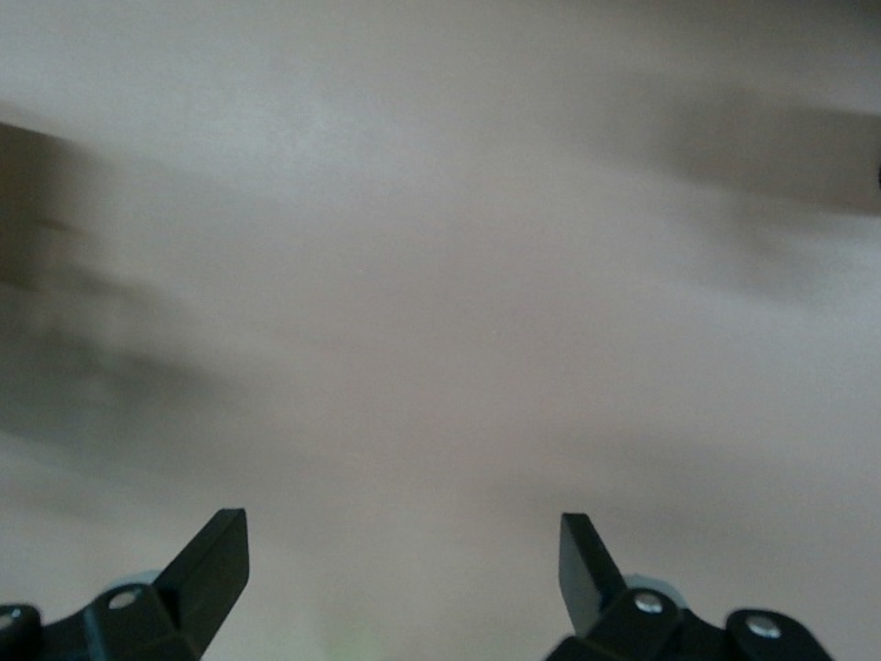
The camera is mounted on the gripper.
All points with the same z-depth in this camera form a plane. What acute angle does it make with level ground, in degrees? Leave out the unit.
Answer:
9
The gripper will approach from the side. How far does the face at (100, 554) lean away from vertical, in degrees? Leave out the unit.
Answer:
90
